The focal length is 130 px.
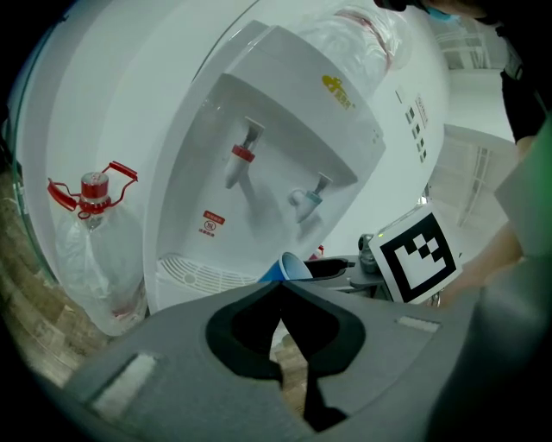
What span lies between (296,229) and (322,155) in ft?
0.450

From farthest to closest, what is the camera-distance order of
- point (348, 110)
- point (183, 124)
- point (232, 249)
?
point (232, 249), point (348, 110), point (183, 124)

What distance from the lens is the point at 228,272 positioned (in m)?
0.247

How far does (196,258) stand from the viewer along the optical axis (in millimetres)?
221

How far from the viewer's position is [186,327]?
4.0 cm

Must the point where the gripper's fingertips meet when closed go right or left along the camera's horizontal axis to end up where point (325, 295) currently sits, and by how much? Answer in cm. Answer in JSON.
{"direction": "right", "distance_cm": 2.4}

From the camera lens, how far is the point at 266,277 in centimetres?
16.6

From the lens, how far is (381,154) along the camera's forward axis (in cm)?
18.4

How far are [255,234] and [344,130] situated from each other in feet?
0.709

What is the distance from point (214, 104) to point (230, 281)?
0.946 feet

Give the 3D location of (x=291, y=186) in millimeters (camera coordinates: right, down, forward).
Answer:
(23, -53, 205)

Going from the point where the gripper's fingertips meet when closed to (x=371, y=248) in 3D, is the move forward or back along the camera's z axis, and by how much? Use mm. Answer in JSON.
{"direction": "back", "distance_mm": 26}

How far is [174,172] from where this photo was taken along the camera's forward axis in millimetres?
130

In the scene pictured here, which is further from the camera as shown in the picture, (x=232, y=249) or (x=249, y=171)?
(x=232, y=249)

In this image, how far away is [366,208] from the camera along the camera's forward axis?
626mm

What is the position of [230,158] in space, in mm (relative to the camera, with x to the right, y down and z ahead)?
(-47, -62, 123)

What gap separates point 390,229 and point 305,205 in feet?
0.363

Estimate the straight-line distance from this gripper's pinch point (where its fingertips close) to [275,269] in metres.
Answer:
0.049

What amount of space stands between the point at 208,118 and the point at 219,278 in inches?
10.29

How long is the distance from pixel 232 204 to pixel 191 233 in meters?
0.089

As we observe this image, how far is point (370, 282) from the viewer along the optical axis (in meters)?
0.090

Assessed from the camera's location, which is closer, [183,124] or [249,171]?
[183,124]

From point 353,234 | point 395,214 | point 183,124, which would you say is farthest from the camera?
point 395,214

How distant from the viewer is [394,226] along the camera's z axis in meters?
0.077

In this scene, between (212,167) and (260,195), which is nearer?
(212,167)

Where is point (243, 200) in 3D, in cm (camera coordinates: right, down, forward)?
(-5.2, -2.8, 19.7)

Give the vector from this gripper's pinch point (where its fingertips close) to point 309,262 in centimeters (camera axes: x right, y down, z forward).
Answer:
(4.5, 1.9, 9.4)
